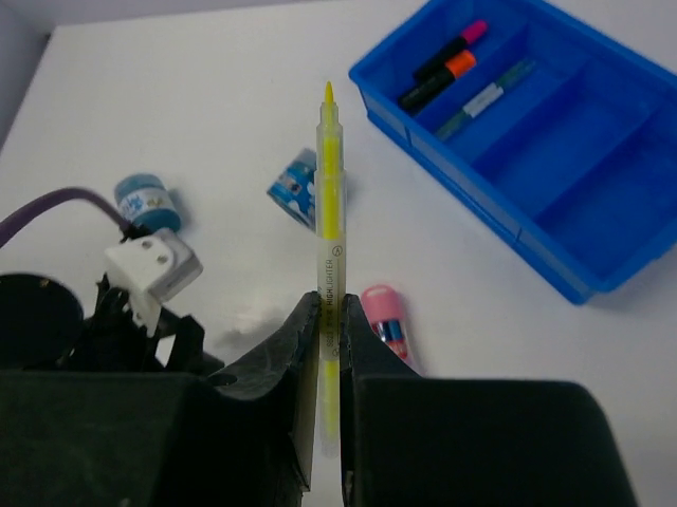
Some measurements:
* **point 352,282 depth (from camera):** 475 millimetres
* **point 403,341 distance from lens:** 410 millimetres
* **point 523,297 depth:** 424 millimetres
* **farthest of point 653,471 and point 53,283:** point 653,471
